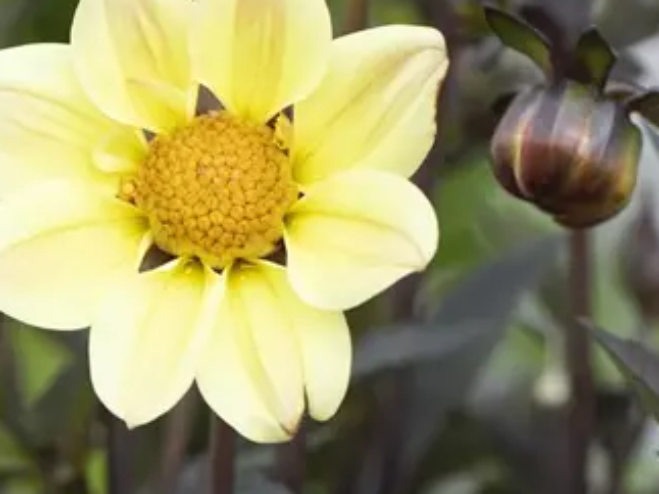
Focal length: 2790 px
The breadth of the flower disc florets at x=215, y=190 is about 2.3 cm.
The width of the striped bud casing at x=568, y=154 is 2.4 cm.
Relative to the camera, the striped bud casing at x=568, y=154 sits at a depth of 43.4 cm.
